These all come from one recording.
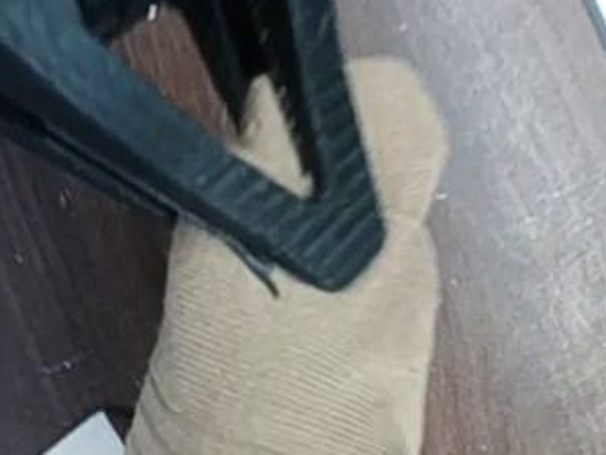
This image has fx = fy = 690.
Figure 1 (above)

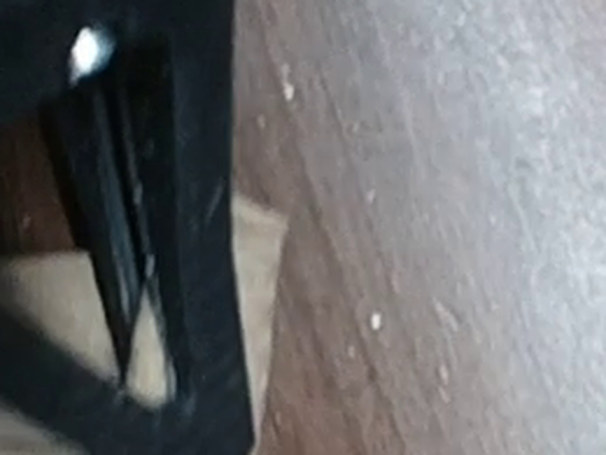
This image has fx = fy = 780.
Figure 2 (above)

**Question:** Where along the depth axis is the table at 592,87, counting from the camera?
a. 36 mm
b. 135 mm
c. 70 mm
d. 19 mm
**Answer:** b. 135 mm

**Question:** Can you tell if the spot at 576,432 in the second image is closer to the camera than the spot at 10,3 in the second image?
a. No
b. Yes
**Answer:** a. No

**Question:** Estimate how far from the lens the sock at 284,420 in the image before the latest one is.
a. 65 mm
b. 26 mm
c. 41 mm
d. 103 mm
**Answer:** d. 103 mm

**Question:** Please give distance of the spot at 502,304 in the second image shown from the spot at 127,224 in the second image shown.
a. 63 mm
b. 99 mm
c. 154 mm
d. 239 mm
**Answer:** a. 63 mm

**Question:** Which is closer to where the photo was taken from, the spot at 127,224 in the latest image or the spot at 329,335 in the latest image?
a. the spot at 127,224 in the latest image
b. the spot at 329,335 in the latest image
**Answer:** a. the spot at 127,224 in the latest image

